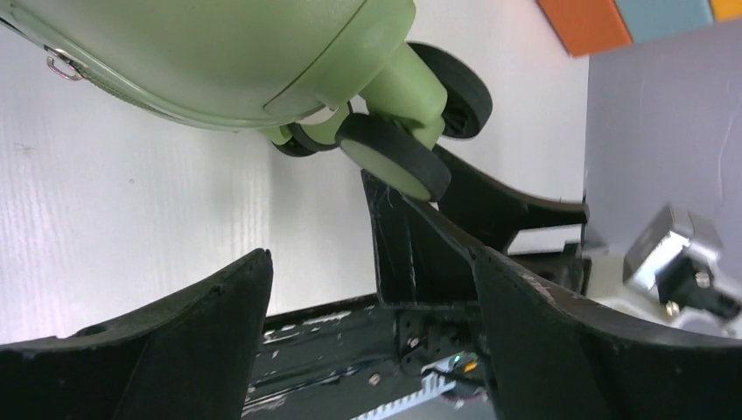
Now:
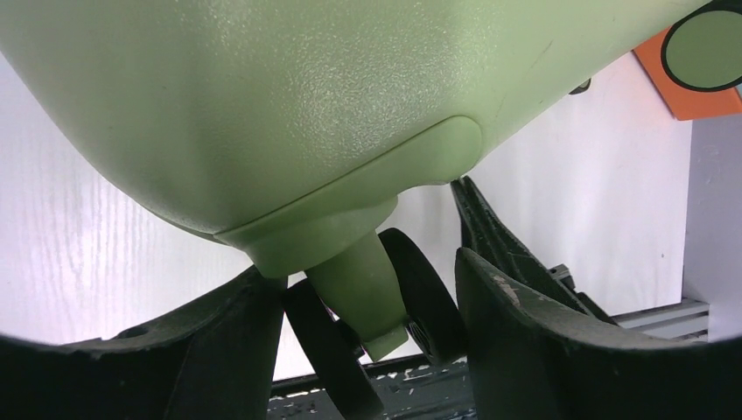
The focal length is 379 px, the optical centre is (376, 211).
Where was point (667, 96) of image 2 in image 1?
[560, 30]
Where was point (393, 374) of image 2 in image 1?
hidden
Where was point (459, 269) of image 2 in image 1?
on the gripper
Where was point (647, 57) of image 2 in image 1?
out of view
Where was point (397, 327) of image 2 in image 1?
moved
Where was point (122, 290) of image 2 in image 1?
out of view
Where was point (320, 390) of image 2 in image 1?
hidden
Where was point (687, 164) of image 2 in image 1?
[584, 104]
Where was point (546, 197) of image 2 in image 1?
hidden
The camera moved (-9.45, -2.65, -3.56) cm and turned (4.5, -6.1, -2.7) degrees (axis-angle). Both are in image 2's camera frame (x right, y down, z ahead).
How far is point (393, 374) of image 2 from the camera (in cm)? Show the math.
Match in image 1: hidden, so can't triangulate
Estimated depth ≈ 35.5 cm
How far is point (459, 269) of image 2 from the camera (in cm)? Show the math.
Match in image 1: it moves with the camera, so can't triangulate
Estimated depth ≈ 13.8 cm
